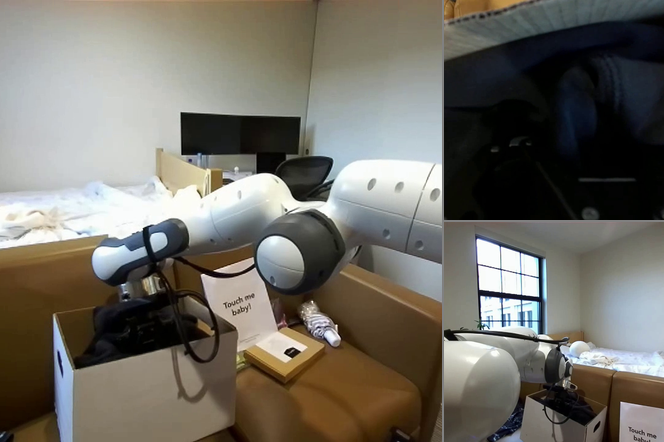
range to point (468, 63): 0.13 metres
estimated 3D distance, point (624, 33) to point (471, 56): 0.08 metres
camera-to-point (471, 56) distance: 0.13 metres
